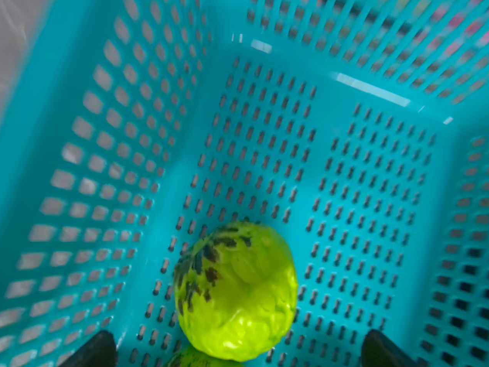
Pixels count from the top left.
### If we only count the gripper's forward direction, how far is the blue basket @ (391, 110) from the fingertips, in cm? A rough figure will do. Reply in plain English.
The remaining forward travel before the fingers are even with the blue basket @ (391, 110) is 14 cm.

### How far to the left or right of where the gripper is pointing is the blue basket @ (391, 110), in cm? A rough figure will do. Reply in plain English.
I need to move sideways to line up with the blue basket @ (391, 110), and the move is 11 cm right.

